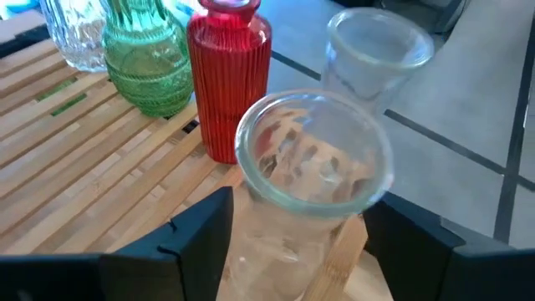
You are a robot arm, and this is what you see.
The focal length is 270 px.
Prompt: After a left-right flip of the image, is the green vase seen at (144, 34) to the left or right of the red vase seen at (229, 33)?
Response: Right.

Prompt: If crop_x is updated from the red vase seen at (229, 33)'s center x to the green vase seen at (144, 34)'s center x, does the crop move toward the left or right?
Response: Left.

